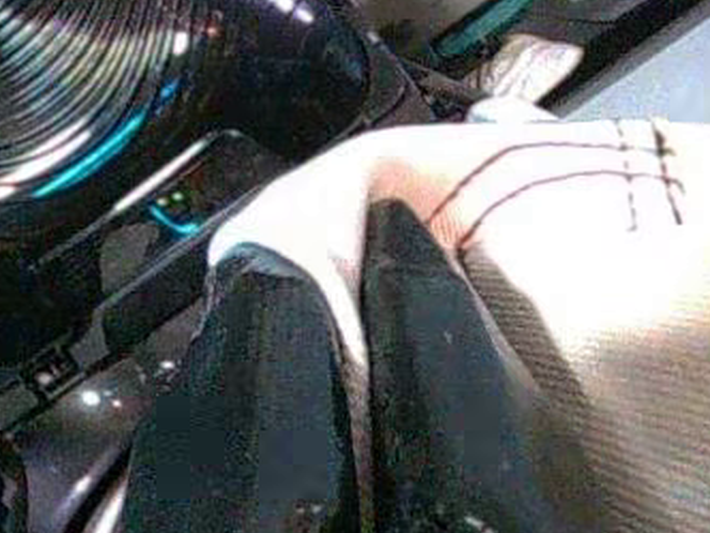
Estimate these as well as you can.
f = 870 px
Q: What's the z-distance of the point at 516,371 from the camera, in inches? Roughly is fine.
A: about 3 inches
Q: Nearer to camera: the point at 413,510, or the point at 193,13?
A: the point at 413,510
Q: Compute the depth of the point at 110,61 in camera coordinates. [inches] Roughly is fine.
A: about 27 inches
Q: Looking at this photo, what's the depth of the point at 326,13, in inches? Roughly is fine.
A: about 29 inches
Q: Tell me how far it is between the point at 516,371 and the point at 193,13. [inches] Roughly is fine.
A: about 26 inches
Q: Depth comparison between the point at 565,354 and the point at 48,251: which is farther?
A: the point at 48,251
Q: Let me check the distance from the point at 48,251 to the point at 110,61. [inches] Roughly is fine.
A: about 7 inches
